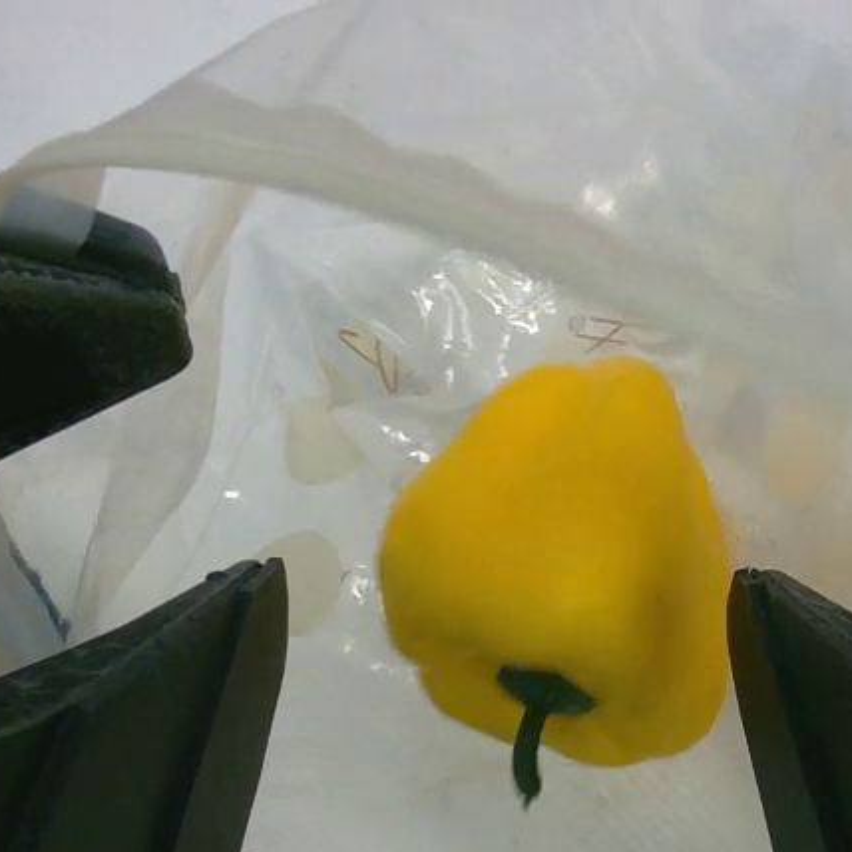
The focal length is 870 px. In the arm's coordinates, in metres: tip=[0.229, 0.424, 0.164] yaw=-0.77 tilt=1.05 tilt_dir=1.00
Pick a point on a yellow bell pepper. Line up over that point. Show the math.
Yellow bell pepper: at (520, 638)
Going straight down, the gripper lands at: (506, 582)
Gap right in the image: about 0.002 m
Gap up in the image: about -0.009 m
Image right, in the arm's axes = (cos(yaw), sin(yaw)) = (cos(-0.77), sin(-0.77)) = (0.718, -0.696)
Image up, in the arm's axes = (-sin(yaw), cos(yaw)) = (0.696, 0.718)
Move = gap right * image right + gap up * image up = 0.002 * (0.718, -0.696) + (-0.009) * (0.696, 0.718) = (-0.005, -0.008) m
New position = tip + move = (0.229, 0.424) + (-0.005, -0.008) = (0.224, 0.416) m
Length of the move = sqrt((-0.005)^2 + (-0.008)^2) = 0.009 m
Already lined up (within 0.02 m)? 0.009 < 0.02, so yes
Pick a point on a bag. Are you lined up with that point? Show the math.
Bag: at (462, 194)
Going straight down, the gripper lands at: (506, 582)
Gap right in the image: about -0.072 m
Gap up in the image: about 0.155 m
Image right, in the arm's axes = (cos(yaw), sin(yaw)) = (cos(-0.77), sin(-0.77)) = (0.718, -0.696)
Image up, in the arm's axes = (-sin(yaw), cos(yaw)) = (0.696, 0.718)
Move = gap right * image right + gap up * image up = -0.072 * (0.718, -0.696) + 0.155 * (0.696, 0.718) = (0.056, 0.161) m
New position = tip + move = (0.229, 0.424) + (0.056, 0.161) = (0.285, 0.585) m
Length of the move = sqrt(0.056^2 + 0.161^2) = 0.170 m
Lined up (within 0.02 m)? 0.170 >= 0.02, so no
